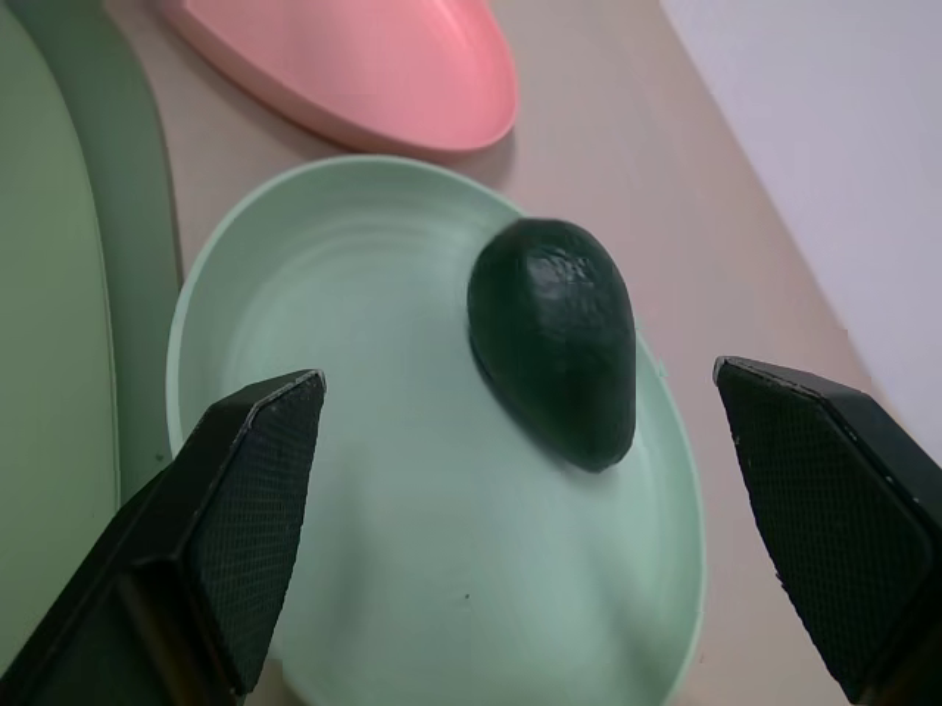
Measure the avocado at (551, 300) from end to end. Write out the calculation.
Actual span ≈ 7.5 cm
Opposite edges: (551, 219), (551, 449)
Span in pixels = 449 - 219 = 230 px
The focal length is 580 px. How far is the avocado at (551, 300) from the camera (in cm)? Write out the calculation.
Depth = focal length × actual span / span in pixels = 580 × 7.5 / 230 = 18.9 cm
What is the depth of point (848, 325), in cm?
51.2
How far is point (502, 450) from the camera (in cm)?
19.6
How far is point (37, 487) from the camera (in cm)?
11.6
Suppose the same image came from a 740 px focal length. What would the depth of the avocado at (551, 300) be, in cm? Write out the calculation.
Depth = focal length × actual span / span in pixels = 740 × 7.5 / 230 = 24.1 cm
